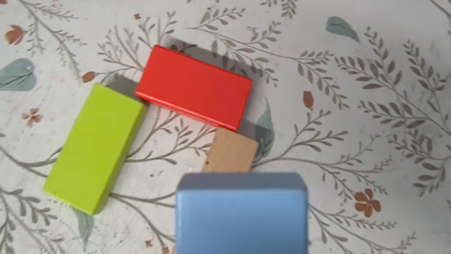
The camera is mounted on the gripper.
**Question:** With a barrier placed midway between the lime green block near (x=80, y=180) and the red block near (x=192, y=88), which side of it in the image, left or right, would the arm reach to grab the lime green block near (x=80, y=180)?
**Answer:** left

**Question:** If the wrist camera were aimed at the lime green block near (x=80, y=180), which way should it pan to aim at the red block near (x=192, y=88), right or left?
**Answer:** right

